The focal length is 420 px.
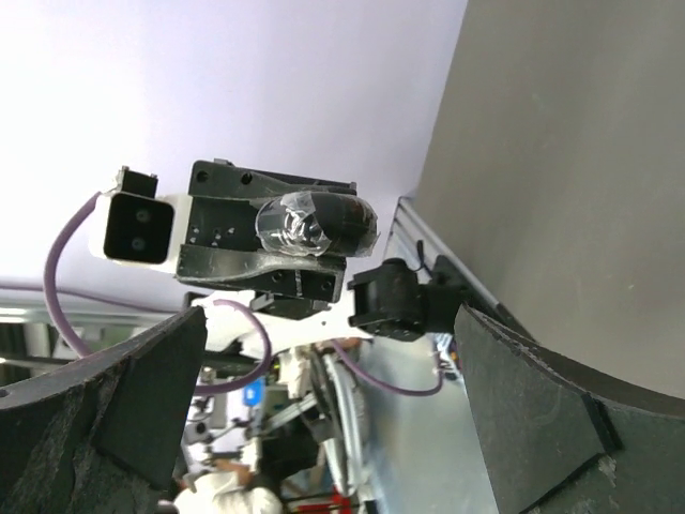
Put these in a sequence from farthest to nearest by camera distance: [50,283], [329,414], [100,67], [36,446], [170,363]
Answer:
[329,414] → [100,67] → [50,283] → [170,363] → [36,446]

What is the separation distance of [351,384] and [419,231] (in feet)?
1.114

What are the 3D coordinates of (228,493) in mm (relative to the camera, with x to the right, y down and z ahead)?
(-702, 1433, 2561)

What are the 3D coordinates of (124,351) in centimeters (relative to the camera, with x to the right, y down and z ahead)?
(-5.1, 2.2, 9.8)

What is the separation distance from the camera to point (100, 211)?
0.253 m

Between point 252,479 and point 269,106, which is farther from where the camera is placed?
point 252,479

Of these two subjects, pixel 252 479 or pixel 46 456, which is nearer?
pixel 46 456

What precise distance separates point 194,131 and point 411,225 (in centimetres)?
39.2

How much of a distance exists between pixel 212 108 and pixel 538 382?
66.7 centimetres

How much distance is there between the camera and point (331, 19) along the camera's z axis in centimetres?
62.4

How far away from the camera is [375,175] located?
29.97 inches

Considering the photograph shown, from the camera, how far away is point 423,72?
2.242 feet

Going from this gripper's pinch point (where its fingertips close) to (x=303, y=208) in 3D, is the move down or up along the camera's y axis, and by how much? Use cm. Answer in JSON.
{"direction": "up", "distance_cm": 4.0}

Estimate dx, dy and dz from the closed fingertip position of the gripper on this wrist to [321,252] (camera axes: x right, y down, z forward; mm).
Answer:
(-4, -23, 13)

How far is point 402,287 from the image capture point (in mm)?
482

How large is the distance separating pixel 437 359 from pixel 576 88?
383 mm

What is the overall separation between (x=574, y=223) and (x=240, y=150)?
511 millimetres

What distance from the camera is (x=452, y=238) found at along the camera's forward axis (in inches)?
23.81

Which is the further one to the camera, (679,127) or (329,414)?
(329,414)

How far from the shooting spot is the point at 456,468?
0.545 metres

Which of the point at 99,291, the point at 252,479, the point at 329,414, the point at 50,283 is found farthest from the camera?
the point at 252,479

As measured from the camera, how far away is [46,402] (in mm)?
69

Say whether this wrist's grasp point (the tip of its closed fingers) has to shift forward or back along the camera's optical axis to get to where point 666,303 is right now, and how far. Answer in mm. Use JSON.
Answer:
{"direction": "forward", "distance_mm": 150}

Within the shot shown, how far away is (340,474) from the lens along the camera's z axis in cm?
84.3

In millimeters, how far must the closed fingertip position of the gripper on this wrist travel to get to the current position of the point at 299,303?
249

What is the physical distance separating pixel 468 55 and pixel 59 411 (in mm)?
656

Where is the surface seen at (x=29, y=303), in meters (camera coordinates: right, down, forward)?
(-0.552, 0.076, 0.731)
